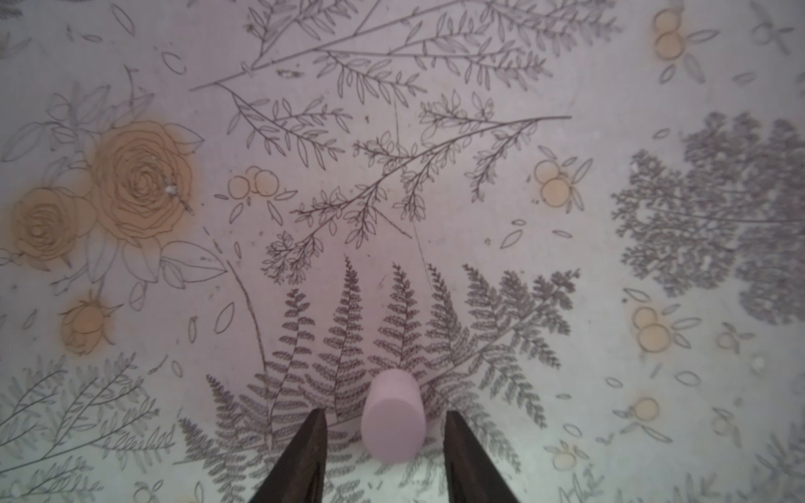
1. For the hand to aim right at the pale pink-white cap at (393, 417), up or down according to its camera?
Up.
